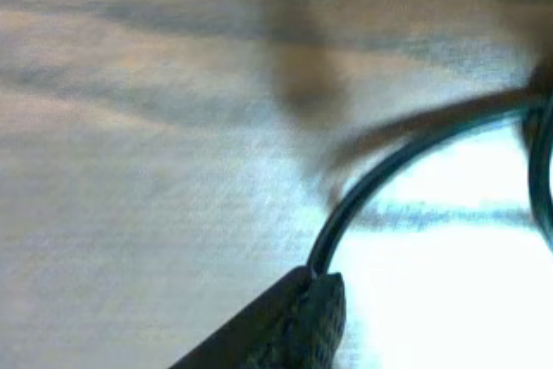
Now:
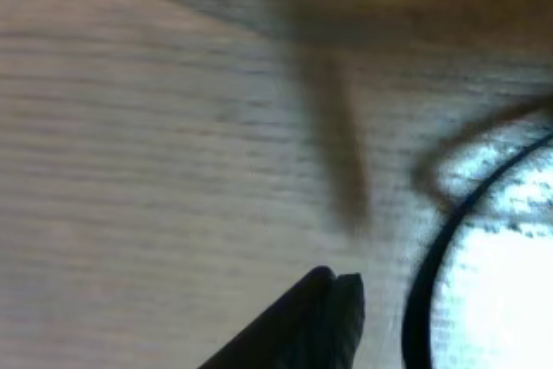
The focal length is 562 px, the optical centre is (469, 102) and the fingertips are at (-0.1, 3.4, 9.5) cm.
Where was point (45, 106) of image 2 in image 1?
[7, 200]
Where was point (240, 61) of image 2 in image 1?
[165, 147]
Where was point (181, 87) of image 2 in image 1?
[118, 173]
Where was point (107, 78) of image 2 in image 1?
[57, 172]
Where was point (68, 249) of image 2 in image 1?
[25, 320]
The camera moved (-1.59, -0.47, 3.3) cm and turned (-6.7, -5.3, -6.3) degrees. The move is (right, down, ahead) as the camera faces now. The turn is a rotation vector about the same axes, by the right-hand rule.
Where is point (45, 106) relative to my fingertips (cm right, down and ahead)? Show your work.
Same point in image 1: (7, 200)
Lens distortion: too large to triangulate
Depth ≈ 9.6 cm
Right of the camera = (x - centre x) · depth / focal length = (45 - 469) · 9.6 / 562 = -7.2 cm
Down from the camera = (y - centre y) · depth / focal length = (106 - 102) · 9.6 / 562 = 0.1 cm
From the fingertips = (right, down, depth) - fingertips = (-7.2, 0.1, 9.6) - (-0.1, 3.4, 9.5) = (-7.1, -3.3, 0.1) cm
If I closed now, would that point be between the fingertips? no
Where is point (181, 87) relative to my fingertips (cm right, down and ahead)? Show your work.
Same point in image 1: (118, 173)
Lens distortion: small
Without the rotation = (118, 173) rotated by (6.7, 5.3, 6.3) degrees = (186, 71)
Shift in y = 71 - 87 = -16 px
Pixels from centre = 71 - 102 = -31 px
Depth = (focal length · move down - pixels from centre · move ahead) / shift = (562 · (-0.47) - (-31) · 3.3) / (-16) = (-264.14 - (-102.3)) / (-16) = -161.84 / (-16) = 10.1 cm
Right of the camera = (x - centre x) · depth / focal length = (181 - 469) · 10.1 / 562 = -5.2 cm
Down from the camera = (y - centre y) · depth / focal length = (87 - 102) · 10.1 / 562 = -0.3 cm
From the fingertips = (right, down, depth) - fingertips = (-5.2, -0.3, 10.1) - (-0.1, 3.4, 9.5) = (-5.1, -3.7, 0.6) cm
If I closed now, would that point be between the fingertips? no
